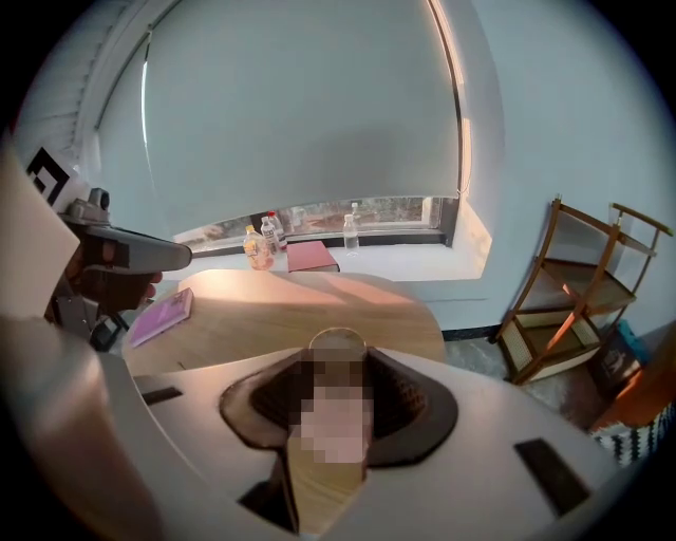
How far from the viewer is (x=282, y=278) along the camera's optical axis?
48.2cm

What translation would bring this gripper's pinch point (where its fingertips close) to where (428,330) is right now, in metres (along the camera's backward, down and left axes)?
(-0.151, 0.060, -0.168)

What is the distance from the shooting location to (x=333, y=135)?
0.48 metres

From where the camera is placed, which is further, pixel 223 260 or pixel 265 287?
pixel 223 260

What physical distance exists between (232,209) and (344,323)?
2.500 feet

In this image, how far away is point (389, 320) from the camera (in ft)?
0.96

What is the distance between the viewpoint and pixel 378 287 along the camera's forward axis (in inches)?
15.26

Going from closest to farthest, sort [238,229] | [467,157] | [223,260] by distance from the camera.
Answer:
1. [467,157]
2. [223,260]
3. [238,229]

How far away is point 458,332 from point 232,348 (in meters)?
0.86

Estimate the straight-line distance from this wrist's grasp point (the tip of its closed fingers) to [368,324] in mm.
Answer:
203

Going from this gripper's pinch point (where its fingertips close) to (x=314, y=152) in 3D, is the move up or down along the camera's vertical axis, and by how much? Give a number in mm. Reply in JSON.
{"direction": "up", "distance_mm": 484}

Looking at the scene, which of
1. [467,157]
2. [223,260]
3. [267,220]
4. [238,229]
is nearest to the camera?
[467,157]

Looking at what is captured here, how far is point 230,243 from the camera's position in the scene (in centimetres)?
98.3

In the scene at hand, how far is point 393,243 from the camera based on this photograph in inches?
29.88

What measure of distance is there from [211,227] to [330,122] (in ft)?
3.56

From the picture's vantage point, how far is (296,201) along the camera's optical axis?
622 mm

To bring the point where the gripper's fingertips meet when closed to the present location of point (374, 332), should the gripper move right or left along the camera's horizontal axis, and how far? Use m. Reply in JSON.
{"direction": "right", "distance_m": 0.070}

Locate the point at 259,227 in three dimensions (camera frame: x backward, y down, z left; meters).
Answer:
(-0.751, -0.207, 0.411)

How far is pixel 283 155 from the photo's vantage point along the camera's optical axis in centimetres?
52.9

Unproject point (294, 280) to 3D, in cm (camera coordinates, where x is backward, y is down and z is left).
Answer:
(-46.4, 3.7, 13.6)

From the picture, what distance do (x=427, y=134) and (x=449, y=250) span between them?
490 millimetres

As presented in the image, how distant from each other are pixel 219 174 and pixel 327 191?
21.51 inches

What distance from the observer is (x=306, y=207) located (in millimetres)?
857

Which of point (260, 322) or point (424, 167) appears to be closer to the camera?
point (260, 322)

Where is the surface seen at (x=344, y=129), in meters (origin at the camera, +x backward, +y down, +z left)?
(-0.460, -0.492, -0.018)

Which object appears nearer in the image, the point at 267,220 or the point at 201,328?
the point at 201,328

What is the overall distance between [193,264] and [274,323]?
3.600 feet
